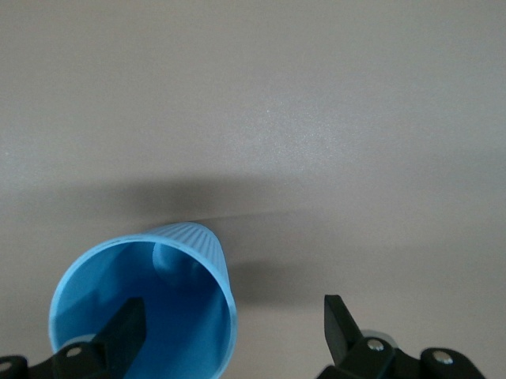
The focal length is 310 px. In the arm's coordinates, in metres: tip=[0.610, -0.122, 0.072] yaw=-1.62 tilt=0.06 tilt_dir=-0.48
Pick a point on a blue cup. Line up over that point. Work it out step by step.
Blue cup: at (171, 264)
Where the gripper would land: (234, 301)
Error right in the picture: about -0.050 m
Error up in the picture: about 0.001 m
Picture right, in the arm's axes = (cos(yaw), sin(yaw)) = (cos(-1.62), sin(-1.62)) = (-0.049, -0.999)
Picture up, in the arm's axes = (-sin(yaw), cos(yaw)) = (0.999, -0.049)
Move = error right * picture right + error up * picture up = -0.050 * (-0.049, -0.999) + 0.001 * (0.999, -0.049) = (0.003, 0.050) m
Goal = tip + move = (0.610, -0.122) + (0.003, 0.050) = (0.613, -0.072) m
Length of the move = sqrt(0.003^2 + 0.050^2) = 0.050 m
Lined up before moving (within 0.02 m)? 0.050 >= 0.02, so no
